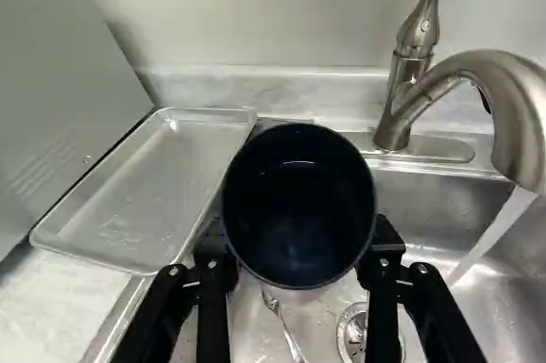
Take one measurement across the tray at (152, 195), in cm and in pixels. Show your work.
Real span ≈ 33.0 cm
Endpoints: (90, 261), (235, 110)
Span in pixels = sqrt((235 - 90)^2 + (261 - 110)^2) = 209 px
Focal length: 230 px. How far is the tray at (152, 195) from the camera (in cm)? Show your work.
Depth = focal length * real span / span in pixels = 230 * 33.0 / 209 = 36.3 cm
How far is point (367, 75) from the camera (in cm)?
39.5
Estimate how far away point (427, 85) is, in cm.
23.4
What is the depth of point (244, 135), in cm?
43.0
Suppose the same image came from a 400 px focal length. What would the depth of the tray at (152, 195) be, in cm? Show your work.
Depth = focal length * real span / span in pixels = 400 * 33.0 / 209 = 63.2 cm
